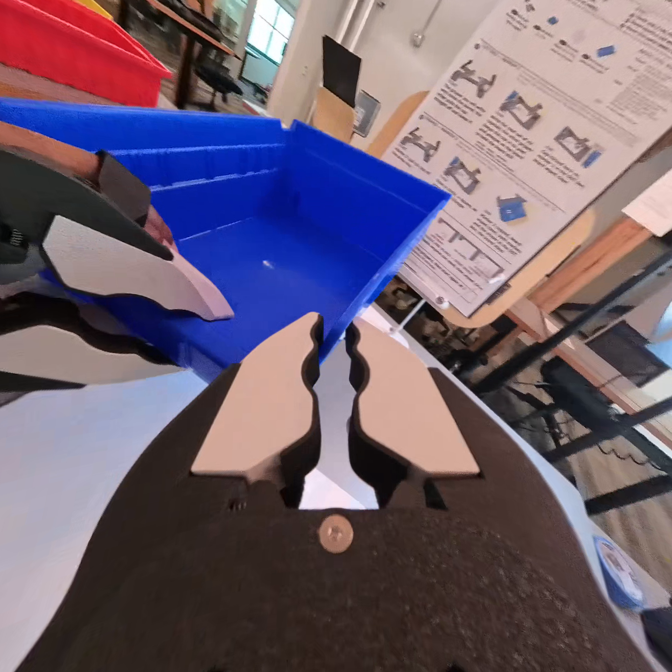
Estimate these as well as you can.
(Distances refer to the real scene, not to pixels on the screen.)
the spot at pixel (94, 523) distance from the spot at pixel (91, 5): 126.7 centimeters.
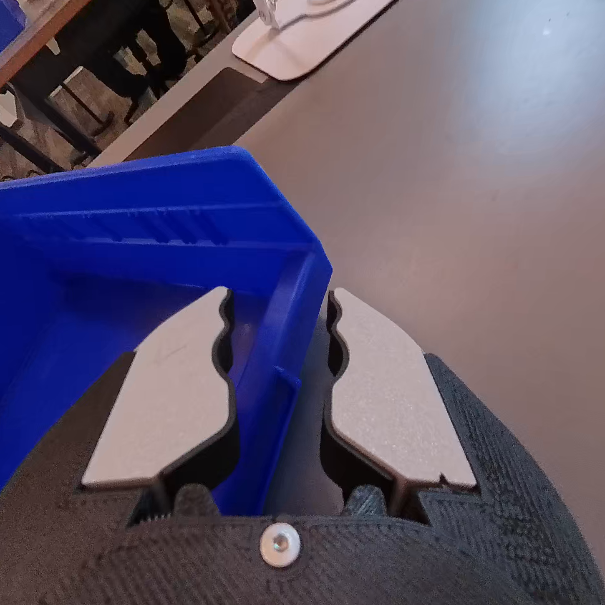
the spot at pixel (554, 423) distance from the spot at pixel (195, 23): 341.5 centimeters.
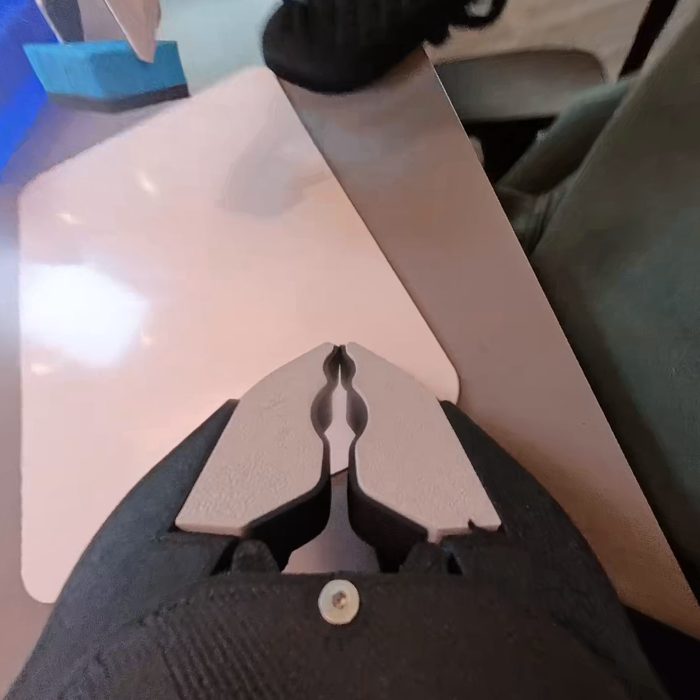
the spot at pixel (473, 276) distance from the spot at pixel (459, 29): 185.5 centimeters.
